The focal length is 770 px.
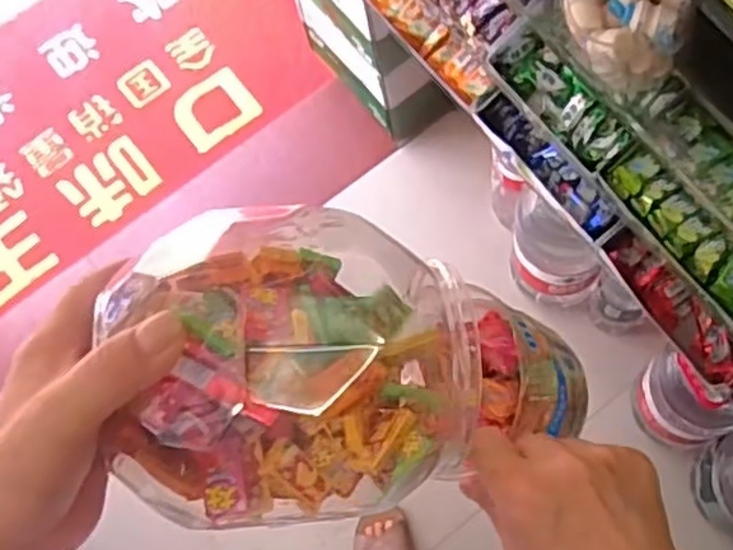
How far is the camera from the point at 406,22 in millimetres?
1026

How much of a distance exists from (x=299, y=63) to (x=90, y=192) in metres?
0.53

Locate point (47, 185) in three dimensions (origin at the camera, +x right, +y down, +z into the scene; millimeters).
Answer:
(-670, -181, 1777)

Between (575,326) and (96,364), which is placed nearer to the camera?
(96,364)

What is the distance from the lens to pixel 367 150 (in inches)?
60.57

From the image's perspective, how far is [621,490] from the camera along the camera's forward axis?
325 mm

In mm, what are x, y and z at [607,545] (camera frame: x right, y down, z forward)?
(106, 118, 314)

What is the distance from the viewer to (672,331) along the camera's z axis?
898 mm

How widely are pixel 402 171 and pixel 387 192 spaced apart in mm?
48

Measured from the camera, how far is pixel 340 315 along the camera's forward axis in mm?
398

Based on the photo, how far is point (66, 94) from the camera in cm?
182.5

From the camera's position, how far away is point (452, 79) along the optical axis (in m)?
0.99

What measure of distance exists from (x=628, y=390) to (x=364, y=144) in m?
0.69

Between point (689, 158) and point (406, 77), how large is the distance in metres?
0.62

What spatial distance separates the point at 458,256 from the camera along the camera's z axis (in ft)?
4.58

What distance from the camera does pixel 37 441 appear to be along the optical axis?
0.29m

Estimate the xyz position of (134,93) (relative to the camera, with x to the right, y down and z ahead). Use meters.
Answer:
(-0.491, -0.384, 1.802)

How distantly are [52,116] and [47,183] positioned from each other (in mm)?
157

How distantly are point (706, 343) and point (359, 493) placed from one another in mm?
657
